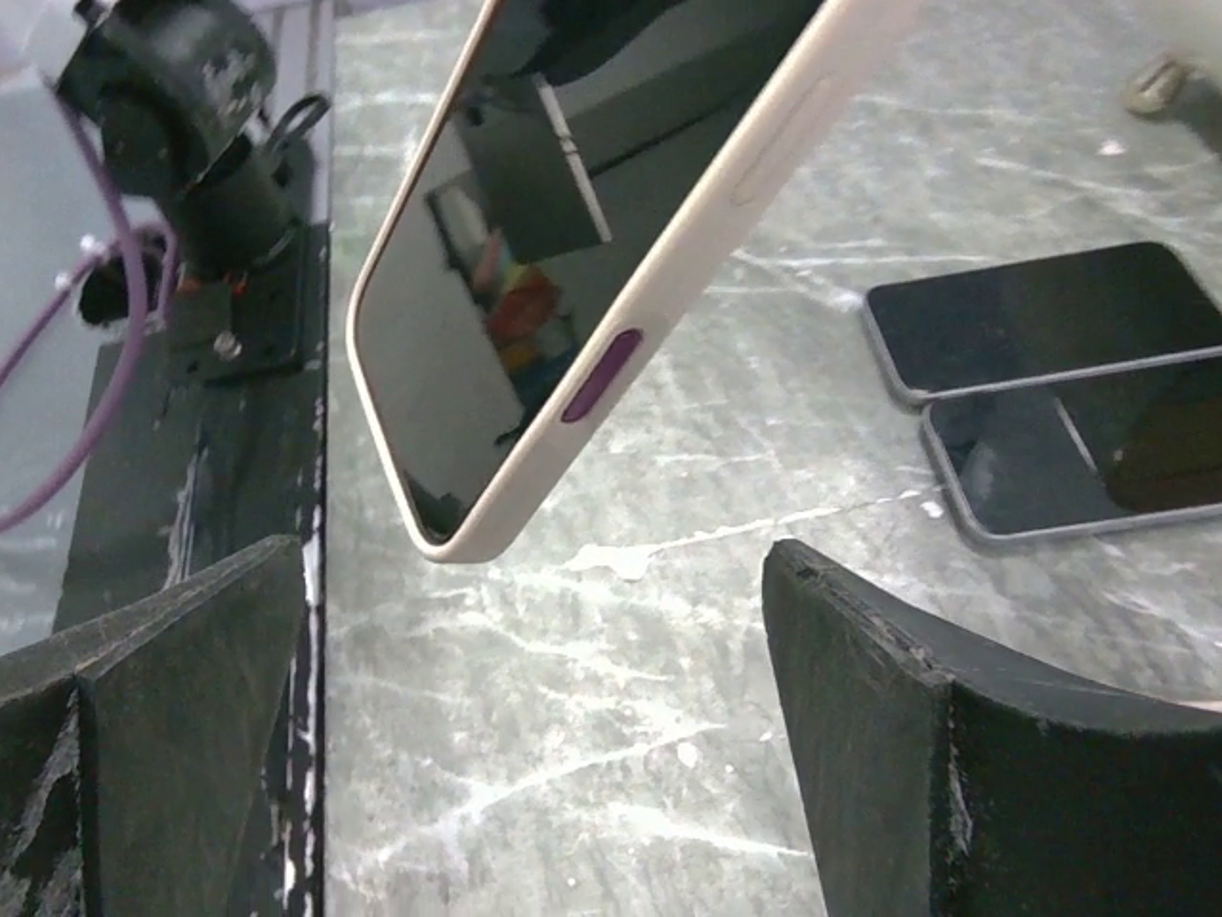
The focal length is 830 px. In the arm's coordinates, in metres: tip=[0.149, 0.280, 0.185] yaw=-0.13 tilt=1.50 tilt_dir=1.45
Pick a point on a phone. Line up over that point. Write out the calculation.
Phone: pixel (1182, 440)
Where the gripper would land: (533, 558)
Offset right in the image ≈ 0.234 m
Offset up in the image ≈ 0.129 m
Image right, in the arm's axes = (cos(yaw), sin(yaw)) = (cos(-0.13), sin(-0.13)) = (0.992, -0.130)
Image up, in the arm's axes = (-sin(yaw), cos(yaw)) = (0.130, 0.992)
Move = offset right * image right + offset up * image up = 0.234 * (0.992, -0.130) + 0.129 * (0.130, 0.992) = (0.249, 0.098) m
Goal = tip + move = (0.149, 0.280) + (0.249, 0.098) = (0.398, 0.378) m
Length of the move = sqrt(0.249^2 + 0.098^2) = 0.268 m
Lined up already (within 0.02 m)? 0.268 >= 0.02, so no
